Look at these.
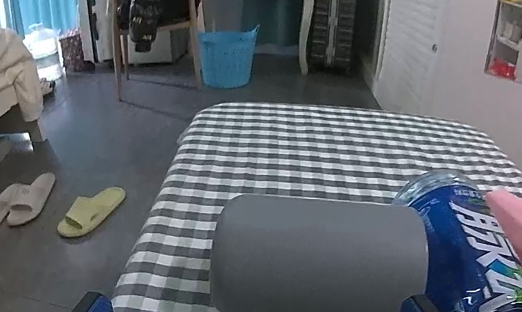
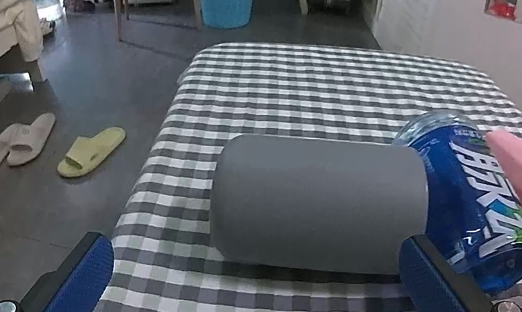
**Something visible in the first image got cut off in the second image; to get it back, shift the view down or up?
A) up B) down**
A) up

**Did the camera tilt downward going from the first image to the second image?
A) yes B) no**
A) yes

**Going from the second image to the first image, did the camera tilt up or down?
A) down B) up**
B) up

